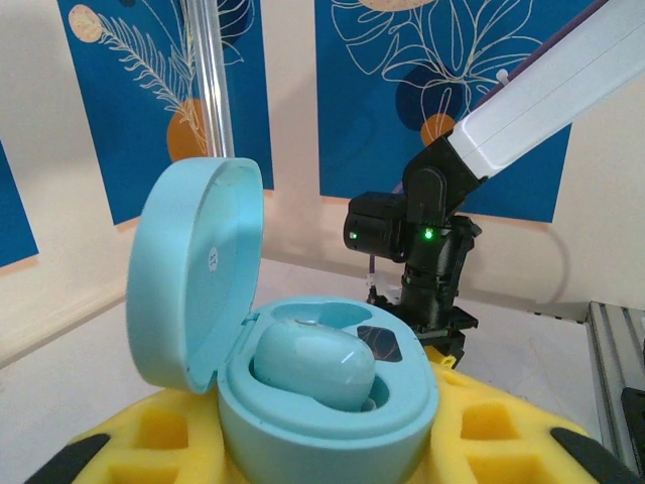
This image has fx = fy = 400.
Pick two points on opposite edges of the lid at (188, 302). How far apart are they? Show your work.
Physical size ~ 3.7 cm
Edges: (176, 388), (209, 158)
Size in pixels = sqrt((209 - 176)**2 + (388 - 158)**2) = 232 px
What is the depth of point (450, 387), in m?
0.075
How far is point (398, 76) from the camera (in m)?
0.660
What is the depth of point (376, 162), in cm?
73.1
